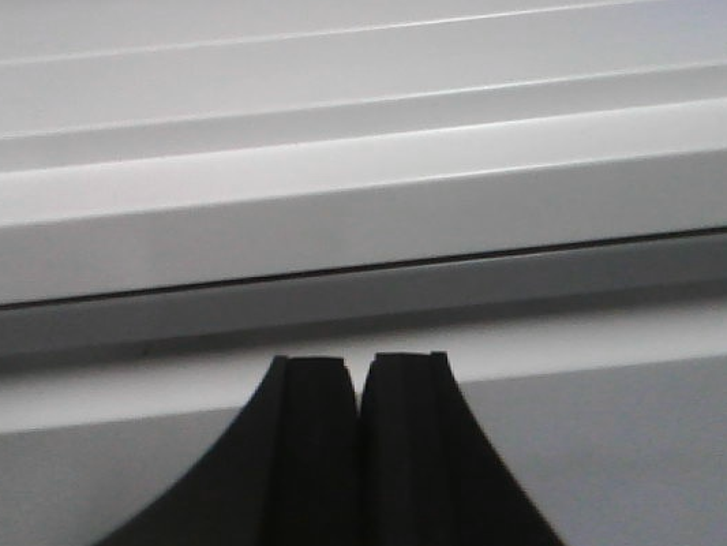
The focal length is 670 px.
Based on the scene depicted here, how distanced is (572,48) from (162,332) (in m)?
0.14

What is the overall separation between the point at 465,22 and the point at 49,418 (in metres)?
0.18

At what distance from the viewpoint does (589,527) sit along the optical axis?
0.25m

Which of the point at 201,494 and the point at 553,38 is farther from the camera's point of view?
the point at 553,38

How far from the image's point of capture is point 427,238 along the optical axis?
0.17 metres

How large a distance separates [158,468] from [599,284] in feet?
0.47

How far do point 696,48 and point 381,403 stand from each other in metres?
0.16

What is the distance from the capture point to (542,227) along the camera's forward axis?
0.17 metres

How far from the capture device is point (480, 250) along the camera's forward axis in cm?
17.3

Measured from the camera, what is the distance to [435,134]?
17.1cm

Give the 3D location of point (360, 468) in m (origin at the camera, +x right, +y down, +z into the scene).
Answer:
(0.000, 0.024, 0.086)

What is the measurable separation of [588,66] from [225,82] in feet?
0.35

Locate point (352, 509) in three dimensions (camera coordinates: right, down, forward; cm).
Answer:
(-0.1, 2.7, 7.8)

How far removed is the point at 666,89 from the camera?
17.8 cm

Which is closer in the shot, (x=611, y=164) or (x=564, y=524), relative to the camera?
(x=611, y=164)

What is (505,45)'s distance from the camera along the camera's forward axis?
0.20m

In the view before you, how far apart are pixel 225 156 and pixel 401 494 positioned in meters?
0.11

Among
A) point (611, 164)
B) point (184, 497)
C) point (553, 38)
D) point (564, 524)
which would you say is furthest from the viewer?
point (564, 524)

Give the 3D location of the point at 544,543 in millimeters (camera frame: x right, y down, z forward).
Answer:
(19, 28, 73)

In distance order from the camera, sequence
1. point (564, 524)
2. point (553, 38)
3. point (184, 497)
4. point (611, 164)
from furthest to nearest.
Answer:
point (564, 524) > point (553, 38) > point (611, 164) > point (184, 497)

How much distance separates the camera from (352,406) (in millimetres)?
97

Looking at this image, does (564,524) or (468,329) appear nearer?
(468,329)

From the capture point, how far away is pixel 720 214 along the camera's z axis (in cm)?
17.1
